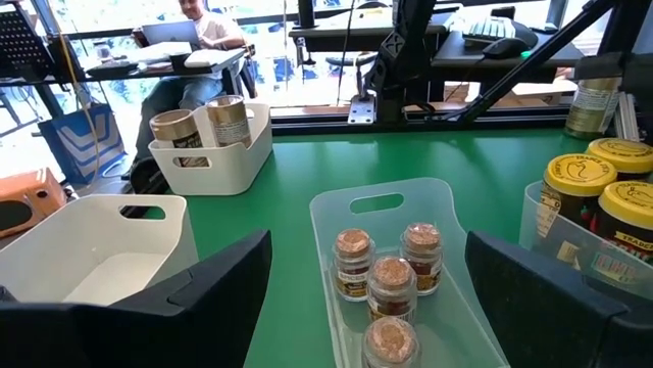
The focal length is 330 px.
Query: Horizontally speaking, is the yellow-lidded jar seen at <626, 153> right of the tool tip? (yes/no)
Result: Yes.
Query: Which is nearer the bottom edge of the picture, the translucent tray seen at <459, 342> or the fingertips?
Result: The translucent tray seen at <459, 342> is closer to the bottom edge than the fingertips.
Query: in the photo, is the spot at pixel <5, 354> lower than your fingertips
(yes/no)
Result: Yes.
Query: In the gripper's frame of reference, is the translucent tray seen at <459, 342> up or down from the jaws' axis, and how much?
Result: Go 16.0 cm down.
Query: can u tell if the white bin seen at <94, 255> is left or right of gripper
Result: Left, that's it.
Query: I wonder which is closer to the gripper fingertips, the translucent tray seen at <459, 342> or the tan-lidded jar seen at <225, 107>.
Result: The translucent tray is closer.
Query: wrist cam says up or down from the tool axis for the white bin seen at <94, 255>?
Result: Down, in the camera frame.
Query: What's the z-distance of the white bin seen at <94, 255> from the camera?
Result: The depth is 37.2 cm.
